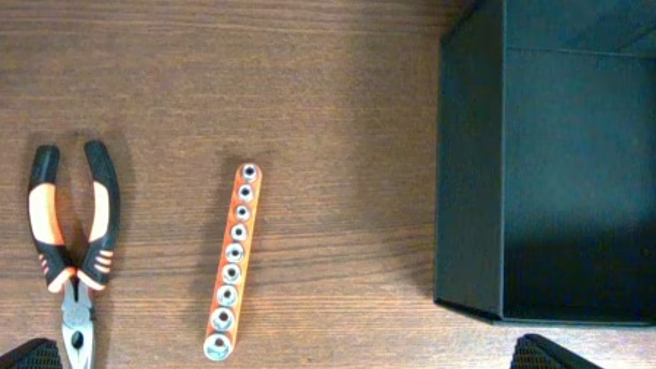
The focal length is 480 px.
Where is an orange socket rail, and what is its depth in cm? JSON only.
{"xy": [248, 186], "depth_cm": 29.6}
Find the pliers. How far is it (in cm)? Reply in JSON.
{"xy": [85, 280], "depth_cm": 28.4}
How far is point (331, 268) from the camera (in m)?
0.309
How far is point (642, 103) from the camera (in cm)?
32.9
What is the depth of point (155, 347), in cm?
29.8
